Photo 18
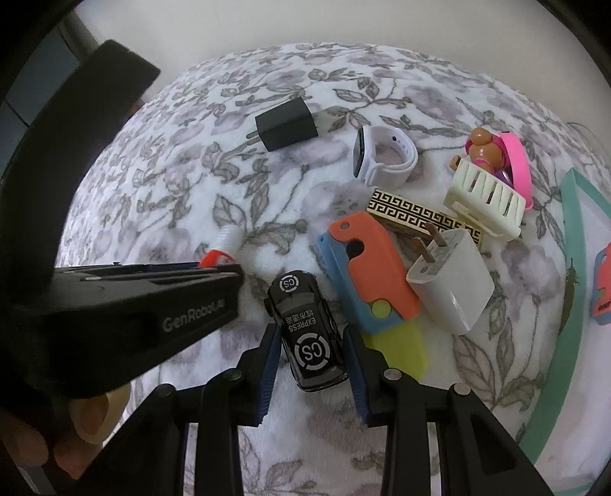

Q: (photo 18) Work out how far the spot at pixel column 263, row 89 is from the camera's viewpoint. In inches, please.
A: roughly 10.2 inches
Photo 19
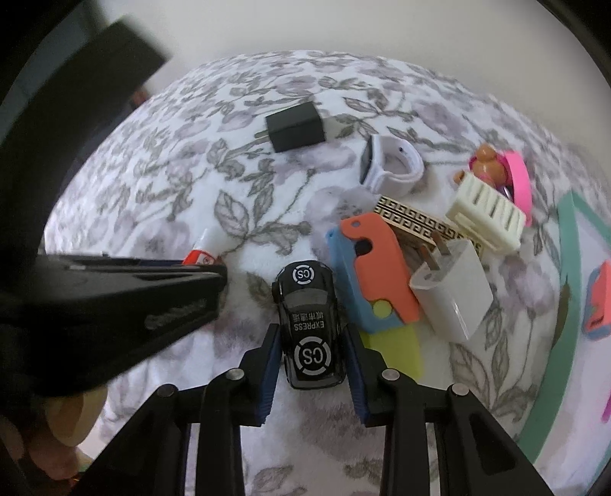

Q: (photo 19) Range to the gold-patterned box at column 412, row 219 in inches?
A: roughly 5.5 inches
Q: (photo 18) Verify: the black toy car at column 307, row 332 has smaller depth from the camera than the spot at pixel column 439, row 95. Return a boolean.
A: true
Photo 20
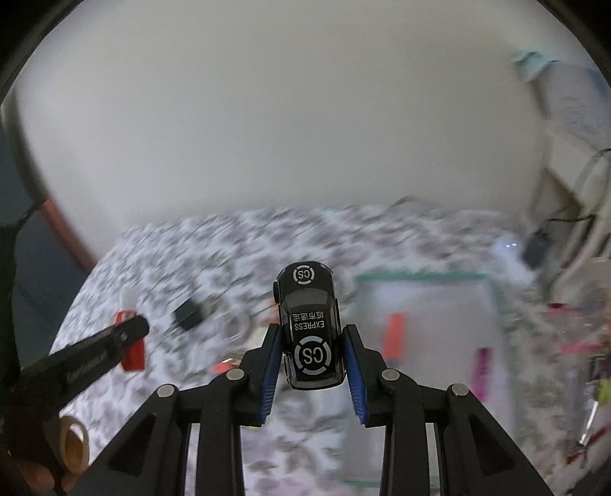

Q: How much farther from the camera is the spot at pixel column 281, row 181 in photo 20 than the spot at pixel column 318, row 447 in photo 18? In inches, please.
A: 16.7 inches
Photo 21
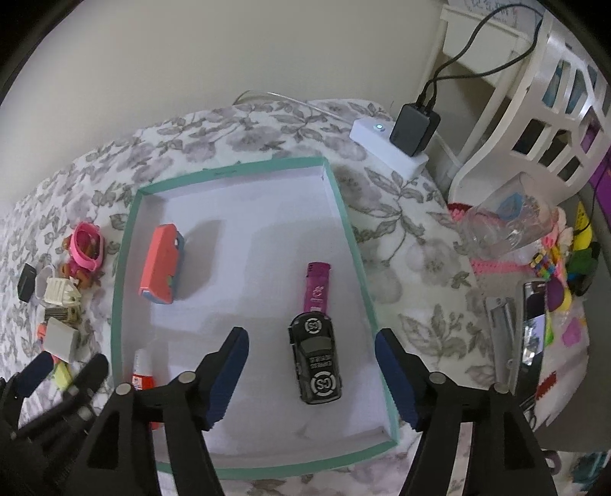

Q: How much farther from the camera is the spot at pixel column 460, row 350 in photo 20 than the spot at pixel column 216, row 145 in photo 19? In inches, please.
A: 1.6 inches
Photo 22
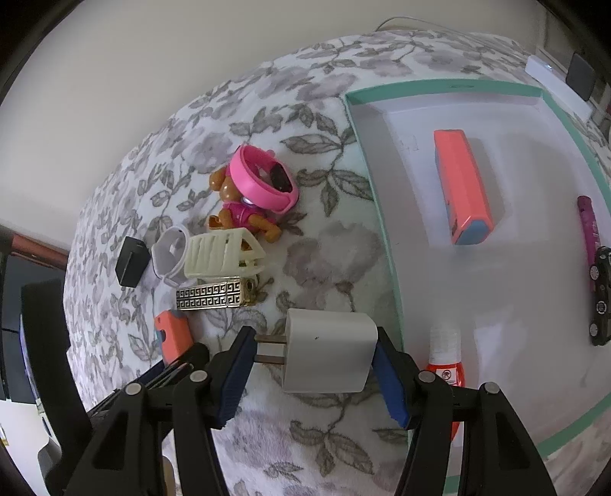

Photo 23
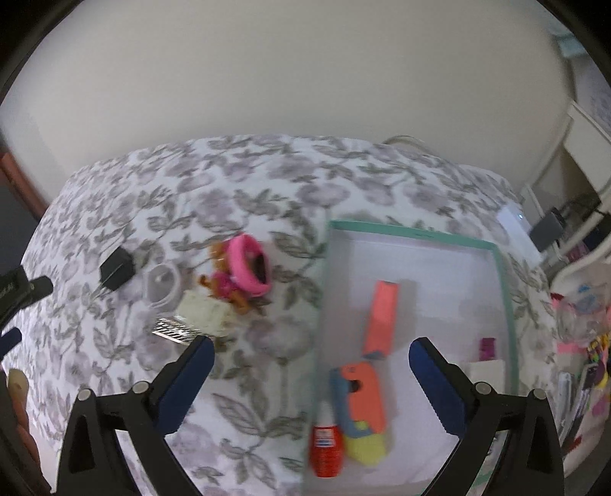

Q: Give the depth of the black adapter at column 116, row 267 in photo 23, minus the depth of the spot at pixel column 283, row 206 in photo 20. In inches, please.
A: -13.7 inches
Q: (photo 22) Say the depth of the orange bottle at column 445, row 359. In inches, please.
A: roughly 4.1 inches
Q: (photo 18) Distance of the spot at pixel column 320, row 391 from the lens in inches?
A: roughly 5.0 inches
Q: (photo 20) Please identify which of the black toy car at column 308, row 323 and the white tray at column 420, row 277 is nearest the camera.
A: the black toy car
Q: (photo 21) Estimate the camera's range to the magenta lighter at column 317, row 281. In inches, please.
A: roughly 7.9 inches
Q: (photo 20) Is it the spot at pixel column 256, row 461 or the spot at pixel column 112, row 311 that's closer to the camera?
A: the spot at pixel column 256, row 461
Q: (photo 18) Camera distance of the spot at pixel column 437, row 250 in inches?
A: roughly 4.4 inches
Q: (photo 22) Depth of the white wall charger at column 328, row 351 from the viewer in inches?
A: roughly 4.0 inches
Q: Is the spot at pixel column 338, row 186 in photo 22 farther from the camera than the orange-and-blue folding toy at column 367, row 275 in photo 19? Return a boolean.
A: true
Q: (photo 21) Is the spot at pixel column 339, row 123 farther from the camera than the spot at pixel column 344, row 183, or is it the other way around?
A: the spot at pixel column 339, row 123
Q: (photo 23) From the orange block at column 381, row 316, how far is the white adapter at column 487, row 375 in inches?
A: roughly 5.2 inches
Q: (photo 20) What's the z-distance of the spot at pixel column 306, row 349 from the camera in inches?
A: roughly 4.2 inches
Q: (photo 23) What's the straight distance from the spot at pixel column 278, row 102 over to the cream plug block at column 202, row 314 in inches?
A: roughly 15.3 inches
